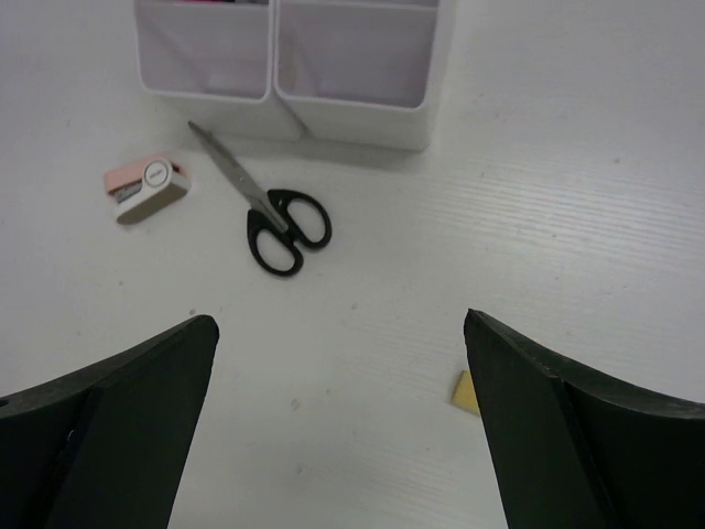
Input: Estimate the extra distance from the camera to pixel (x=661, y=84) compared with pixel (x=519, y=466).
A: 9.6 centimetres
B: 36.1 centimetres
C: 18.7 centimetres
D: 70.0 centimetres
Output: C: 18.7 centimetres
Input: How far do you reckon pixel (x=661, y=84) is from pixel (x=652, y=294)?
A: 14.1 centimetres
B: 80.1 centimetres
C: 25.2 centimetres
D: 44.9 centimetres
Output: A: 14.1 centimetres
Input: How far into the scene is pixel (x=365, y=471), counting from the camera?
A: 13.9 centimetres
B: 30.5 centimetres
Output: B: 30.5 centimetres
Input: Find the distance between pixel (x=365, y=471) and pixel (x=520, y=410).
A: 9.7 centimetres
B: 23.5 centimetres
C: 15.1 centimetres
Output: B: 23.5 centimetres
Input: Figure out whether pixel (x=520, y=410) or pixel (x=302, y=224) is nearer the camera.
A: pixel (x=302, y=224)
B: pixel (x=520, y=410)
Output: B: pixel (x=520, y=410)
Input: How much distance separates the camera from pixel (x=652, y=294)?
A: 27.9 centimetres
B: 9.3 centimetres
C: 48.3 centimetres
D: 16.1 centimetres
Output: A: 27.9 centimetres
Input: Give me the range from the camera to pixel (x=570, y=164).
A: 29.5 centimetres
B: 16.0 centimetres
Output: A: 29.5 centimetres
